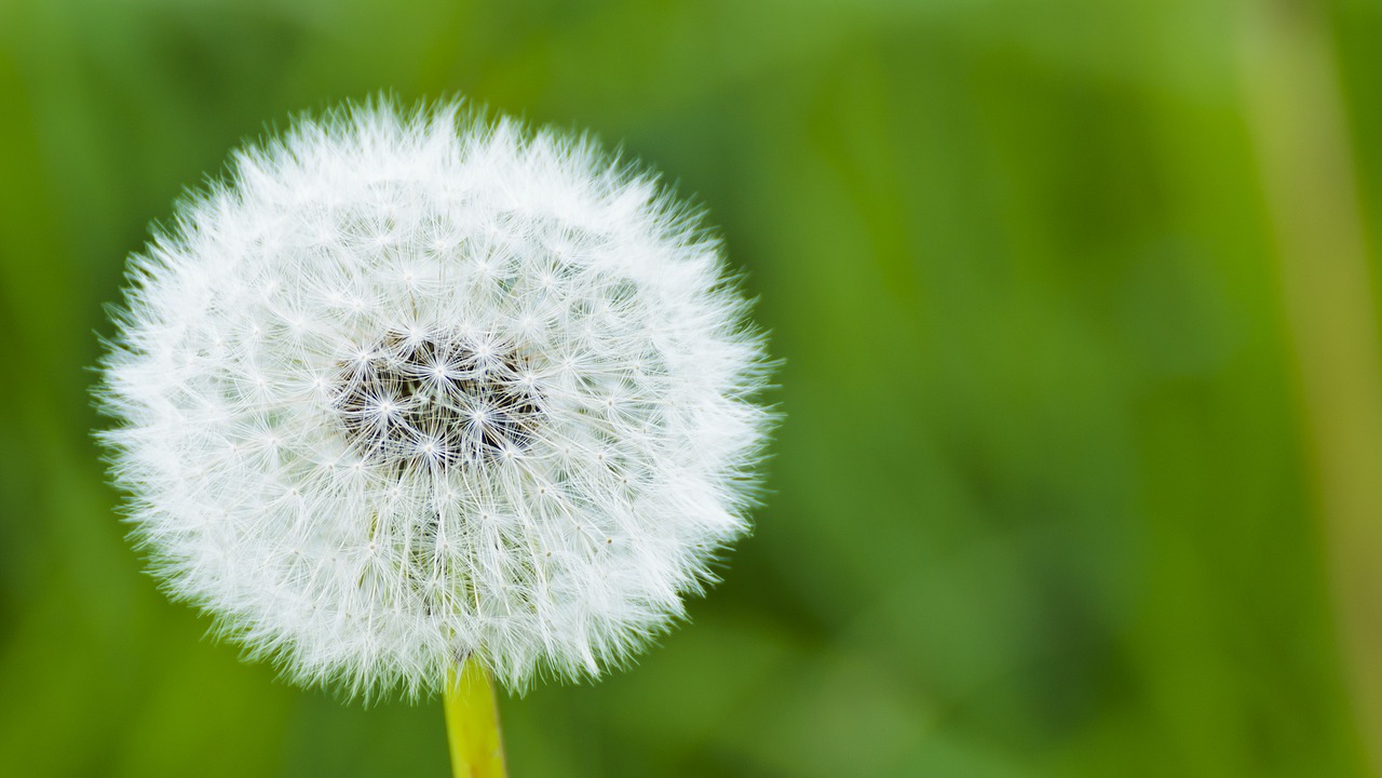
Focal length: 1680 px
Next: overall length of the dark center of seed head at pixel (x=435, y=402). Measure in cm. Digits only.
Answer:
1.4
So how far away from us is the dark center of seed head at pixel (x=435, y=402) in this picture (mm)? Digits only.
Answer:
114
